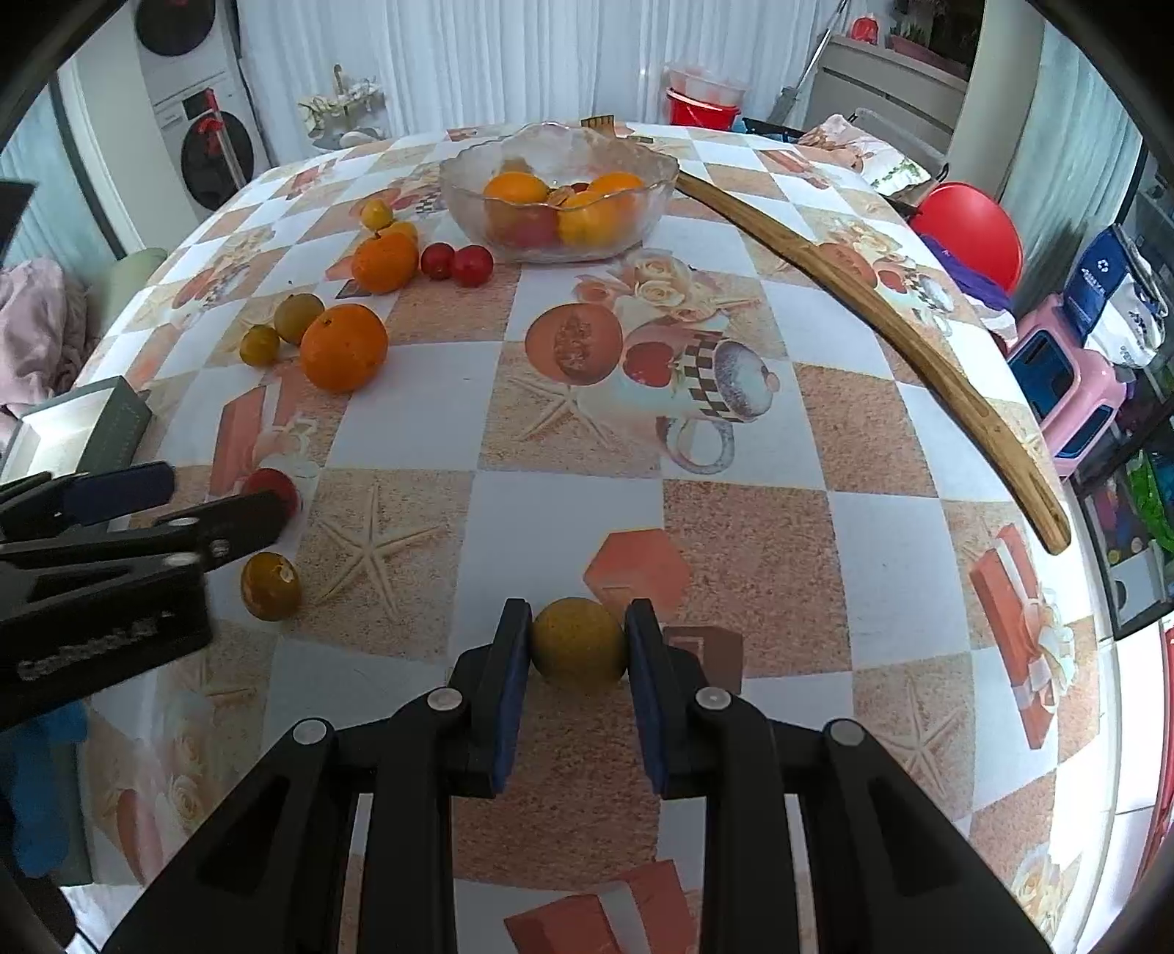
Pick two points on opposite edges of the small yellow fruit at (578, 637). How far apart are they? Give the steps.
Physical span ≈ 2.4 cm
Opposite edges: (578, 597), (578, 690)
Span in pixels = 690 − 597 = 93 px
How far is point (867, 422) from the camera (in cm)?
16.5
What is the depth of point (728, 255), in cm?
22.2
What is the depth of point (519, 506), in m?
0.148
